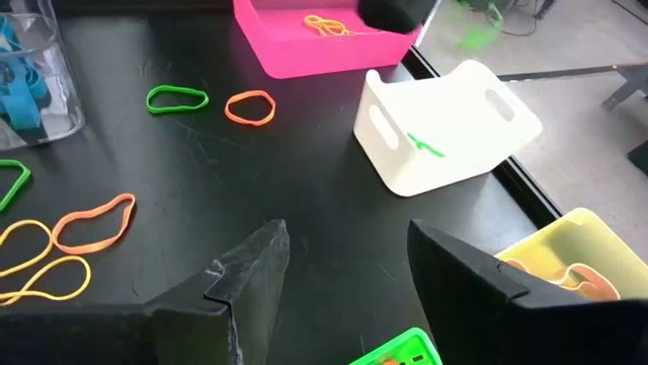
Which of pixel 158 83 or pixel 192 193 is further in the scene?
pixel 158 83

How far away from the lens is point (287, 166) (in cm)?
37.3

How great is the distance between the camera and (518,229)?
0.396m

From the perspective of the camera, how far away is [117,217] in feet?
0.969

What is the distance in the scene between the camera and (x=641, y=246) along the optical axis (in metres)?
1.619

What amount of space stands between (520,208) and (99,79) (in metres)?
0.541

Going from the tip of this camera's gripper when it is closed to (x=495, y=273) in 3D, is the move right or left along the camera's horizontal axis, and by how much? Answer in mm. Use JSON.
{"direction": "right", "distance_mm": 26}

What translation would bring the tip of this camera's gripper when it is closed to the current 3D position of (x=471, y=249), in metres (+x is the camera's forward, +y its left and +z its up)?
(-0.026, -0.027, 0.001)

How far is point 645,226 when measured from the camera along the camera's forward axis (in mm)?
1711

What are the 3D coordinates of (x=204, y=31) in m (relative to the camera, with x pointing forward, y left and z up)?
(0.483, 0.175, 0.219)

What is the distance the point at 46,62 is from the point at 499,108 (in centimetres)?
55.8

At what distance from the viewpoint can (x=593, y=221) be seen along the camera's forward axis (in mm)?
338

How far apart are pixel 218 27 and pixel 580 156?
225.9 cm

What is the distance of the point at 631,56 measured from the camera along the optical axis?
297.6 centimetres

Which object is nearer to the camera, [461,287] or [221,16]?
[461,287]

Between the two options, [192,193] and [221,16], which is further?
[221,16]

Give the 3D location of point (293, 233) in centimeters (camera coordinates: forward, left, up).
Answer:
(32.6, 2.9, -5.3)

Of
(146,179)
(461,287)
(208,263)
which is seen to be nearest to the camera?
(461,287)

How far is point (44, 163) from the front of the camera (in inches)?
12.21

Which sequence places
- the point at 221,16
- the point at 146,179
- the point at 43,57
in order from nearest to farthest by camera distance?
the point at 146,179 < the point at 43,57 < the point at 221,16

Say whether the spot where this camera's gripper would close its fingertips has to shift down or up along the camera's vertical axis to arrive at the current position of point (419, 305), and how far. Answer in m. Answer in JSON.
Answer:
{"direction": "down", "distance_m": 0.101}

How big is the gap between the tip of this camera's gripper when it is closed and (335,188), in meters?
0.262

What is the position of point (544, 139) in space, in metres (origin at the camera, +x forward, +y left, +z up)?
(1.987, -1.351, 0.247)

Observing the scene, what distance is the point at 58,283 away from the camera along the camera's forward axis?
255 mm

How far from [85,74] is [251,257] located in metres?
0.431

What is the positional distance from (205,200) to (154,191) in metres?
0.049

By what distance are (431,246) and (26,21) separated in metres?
0.546
